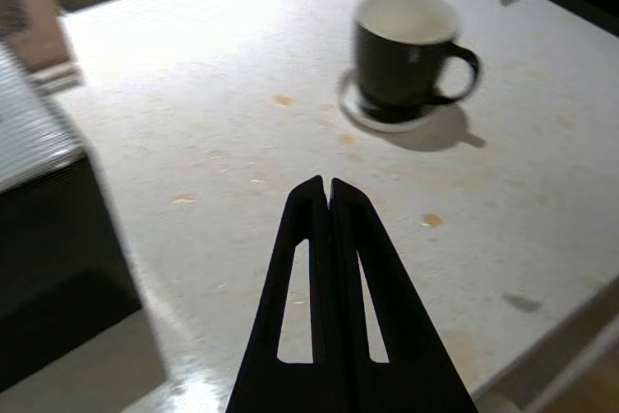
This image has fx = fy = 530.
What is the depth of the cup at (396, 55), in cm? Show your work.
Physical size ≈ 10.2 cm
Endpoints: (355, 58), (473, 52)
Size in pixels = sqrt((473 - 355)^2 + (58 - 52)^2) = 118 px
Distance = focal length * physical size / size in pixels = 530 * 10.2 / 118 = 45.8 cm
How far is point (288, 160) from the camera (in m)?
0.49
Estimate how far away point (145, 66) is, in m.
0.57
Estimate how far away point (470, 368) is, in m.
0.37
